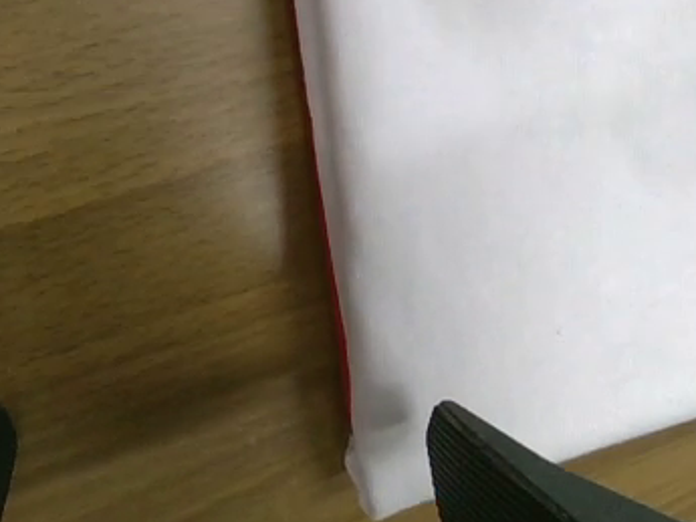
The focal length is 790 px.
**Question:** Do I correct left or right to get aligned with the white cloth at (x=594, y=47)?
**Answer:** right

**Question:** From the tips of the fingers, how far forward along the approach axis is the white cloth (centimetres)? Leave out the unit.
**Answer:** 6.8

